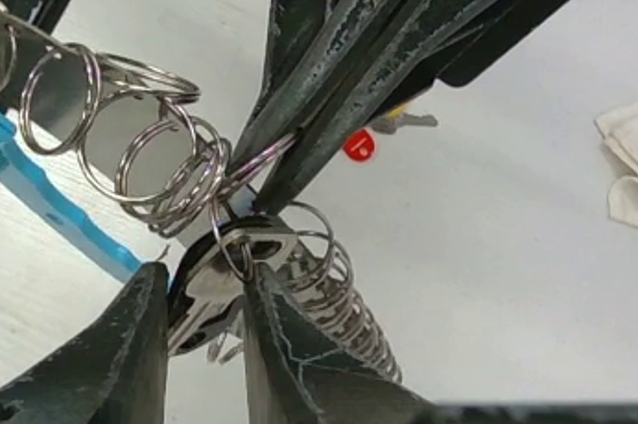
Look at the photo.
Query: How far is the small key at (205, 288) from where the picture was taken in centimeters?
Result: 15.1 centimeters
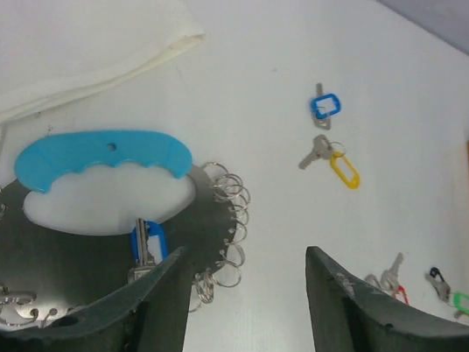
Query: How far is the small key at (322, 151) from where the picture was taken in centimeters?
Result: 35.5 centimeters
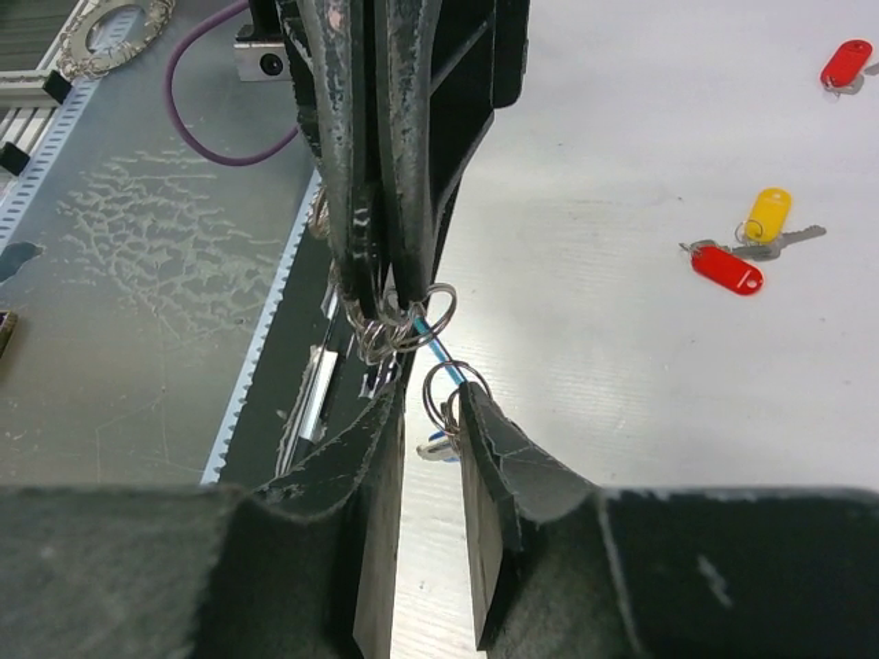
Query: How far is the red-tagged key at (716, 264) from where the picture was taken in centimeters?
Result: 37.1 centimeters
